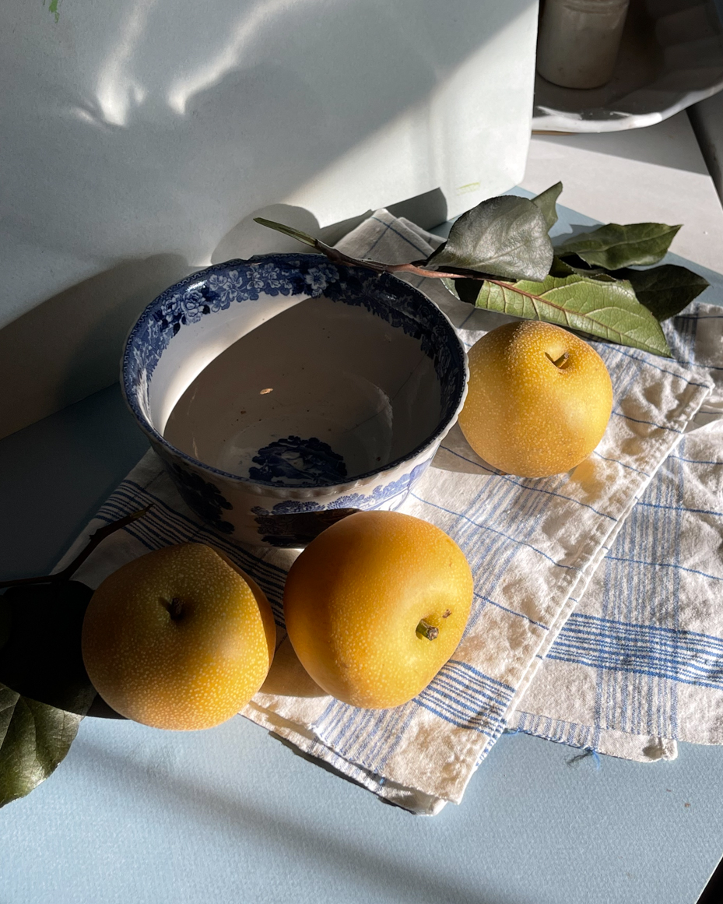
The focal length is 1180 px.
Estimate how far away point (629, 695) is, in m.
0.480
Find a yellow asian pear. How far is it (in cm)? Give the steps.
Pixel: (377, 606)
Edge pixels: (332, 694), (421, 521)
Span in pixels = √((421 − 332)² + (694 − 521)²) = 195 px
Real span ≈ 7.4 cm
Depth = focal length × real span / span in pixels = 1180 × 7.4 / 195 = 44.8 cm
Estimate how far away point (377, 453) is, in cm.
56.0
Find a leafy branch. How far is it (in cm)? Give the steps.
Pixel: (549, 272)
Edge pixels: (256, 218), (696, 293)
Span in pixels = √((696 − 256)² + (293 − 218)²) = 446 px
Real span ≈ 22.6 cm
Depth = focal length × real span / span in pixels = 1180 × 22.6 / 446 = 59.8 cm
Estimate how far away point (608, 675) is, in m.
0.486
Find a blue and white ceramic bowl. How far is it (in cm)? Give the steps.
Pixel: (292, 392)
Edge pixels: (127, 398), (465, 387)
Span in pixels = √((465 − 127)² + (398 − 387)²) = 338 px
Real span ≈ 15.9 cm
Depth = focal length × real span / span in pixels = 1180 × 15.9 / 338 = 55.5 cm
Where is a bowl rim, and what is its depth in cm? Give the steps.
Pixel: (261, 486)
Edge pixels: (121, 364), (467, 382)
Span in pixels = √((467 − 121)² + (382 − 364)²) = 346 px
Real span ≈ 14.6 cm
Depth = focal length × real span / span in pixels = 1180 × 14.6 / 346 = 49.8 cm
